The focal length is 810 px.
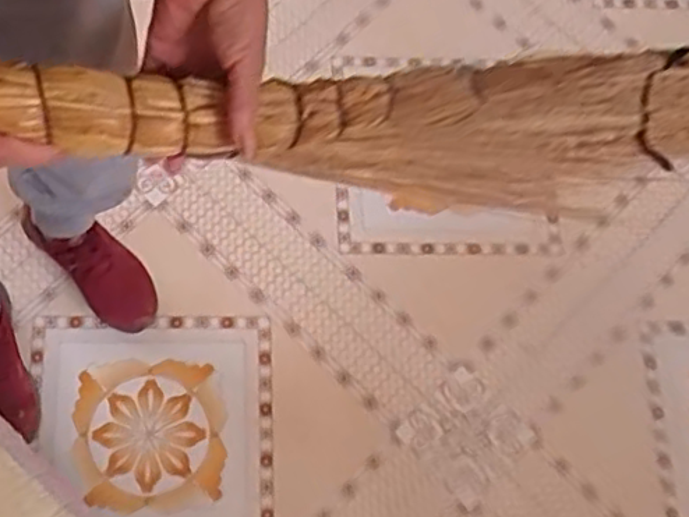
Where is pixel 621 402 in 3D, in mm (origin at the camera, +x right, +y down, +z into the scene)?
(364, 196, 1140)

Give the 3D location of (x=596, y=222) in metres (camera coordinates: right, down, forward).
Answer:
(0.350, -0.048, 1.226)

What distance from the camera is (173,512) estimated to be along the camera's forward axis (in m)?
0.975

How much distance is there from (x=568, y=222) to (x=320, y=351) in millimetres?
400

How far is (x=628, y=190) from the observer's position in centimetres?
124.7

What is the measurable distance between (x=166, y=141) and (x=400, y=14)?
2.792ft

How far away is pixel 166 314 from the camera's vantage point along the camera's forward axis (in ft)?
3.484

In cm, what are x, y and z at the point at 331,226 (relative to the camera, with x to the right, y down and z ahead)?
(-2.3, -4.3, 114.7)

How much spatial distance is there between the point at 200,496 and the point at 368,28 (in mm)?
711

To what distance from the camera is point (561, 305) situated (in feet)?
3.856

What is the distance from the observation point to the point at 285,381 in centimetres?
106.6

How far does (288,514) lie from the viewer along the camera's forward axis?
100.9cm

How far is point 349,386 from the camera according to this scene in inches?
42.76

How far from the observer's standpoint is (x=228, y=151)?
506mm

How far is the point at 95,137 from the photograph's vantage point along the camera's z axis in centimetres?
46.5
